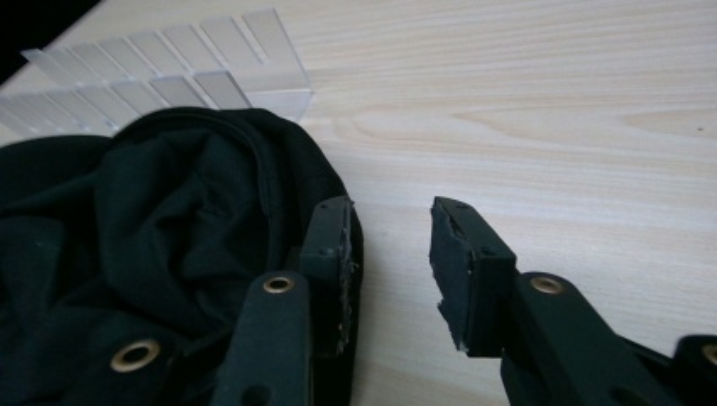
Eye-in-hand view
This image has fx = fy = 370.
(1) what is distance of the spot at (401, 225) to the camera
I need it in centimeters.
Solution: 19.4 cm
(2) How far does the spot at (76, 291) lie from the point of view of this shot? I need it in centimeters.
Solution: 16.4 cm
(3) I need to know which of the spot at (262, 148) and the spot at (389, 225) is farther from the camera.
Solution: the spot at (389, 225)
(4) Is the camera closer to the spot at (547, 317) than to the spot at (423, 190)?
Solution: yes
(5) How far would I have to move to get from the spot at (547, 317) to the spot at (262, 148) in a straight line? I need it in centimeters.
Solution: 13.4 cm
